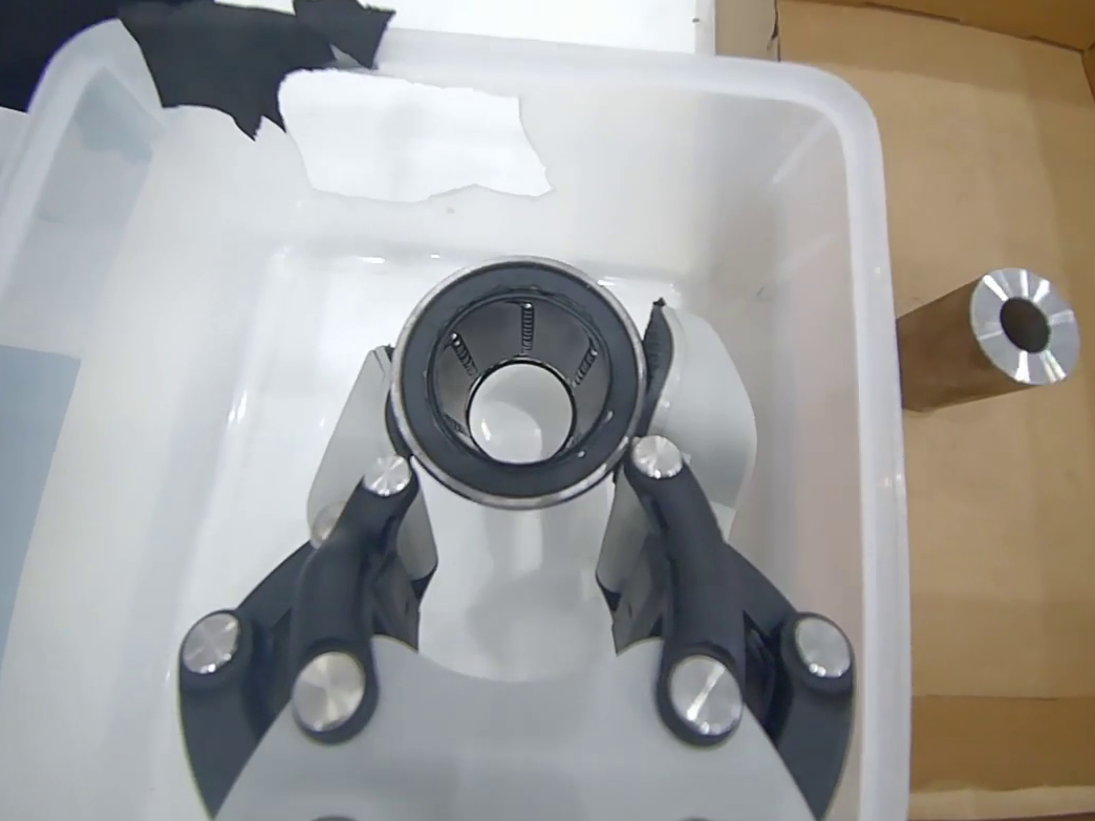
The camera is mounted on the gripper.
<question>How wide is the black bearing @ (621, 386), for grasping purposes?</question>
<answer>5.1 cm.</answer>
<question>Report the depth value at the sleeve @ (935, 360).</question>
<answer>16.0 cm.</answer>
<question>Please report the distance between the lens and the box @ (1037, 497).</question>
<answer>17.7 cm.</answer>
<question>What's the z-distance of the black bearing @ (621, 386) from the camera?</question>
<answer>10.3 cm.</answer>
